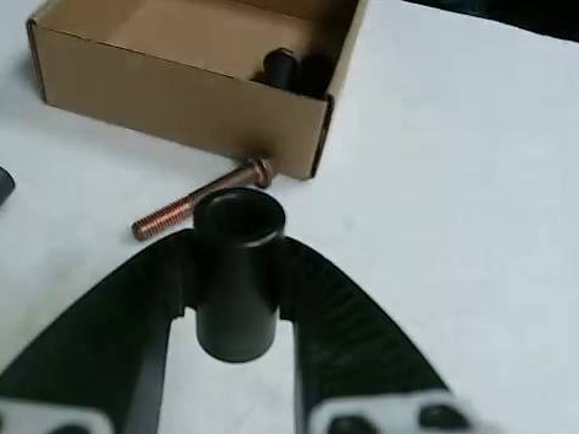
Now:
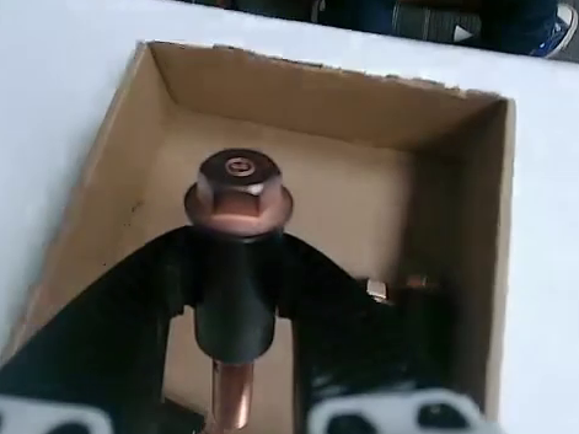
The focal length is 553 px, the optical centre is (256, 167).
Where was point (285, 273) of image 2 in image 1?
on the gripper
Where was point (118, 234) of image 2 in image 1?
[110, 17]
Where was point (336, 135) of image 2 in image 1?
[269, 6]
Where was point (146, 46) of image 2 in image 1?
out of view
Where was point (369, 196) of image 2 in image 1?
[287, 39]
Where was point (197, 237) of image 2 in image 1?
on the gripper
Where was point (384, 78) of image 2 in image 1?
out of view
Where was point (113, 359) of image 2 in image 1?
on the gripper
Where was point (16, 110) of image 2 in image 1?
out of view
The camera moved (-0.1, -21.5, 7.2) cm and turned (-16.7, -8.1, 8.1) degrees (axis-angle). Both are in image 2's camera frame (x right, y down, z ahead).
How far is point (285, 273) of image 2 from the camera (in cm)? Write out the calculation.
Same point in image 1: it moves with the camera, so can't triangulate
Estimated depth ≈ 12.4 cm
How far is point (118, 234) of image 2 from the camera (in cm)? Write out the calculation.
Same point in image 1: (110, 17)
Lens distortion: small
With the camera's turn undone = (110, 17) rotated by (16.7, 8.1, -8.1) degrees = (145, -148)
Parallax in y = -148 − 234 = -382 px
Pixels from centre = -148 − 167 = -315 px
Depth = (focal length × move down − pixels from centre × move ahead) / parallax = (553 × (-21.5) − (-315) × 7.2) / (-382) = (-11889.5 − (-2268)) / (-382) = -9621.5 / (-382) = 25.2 cm
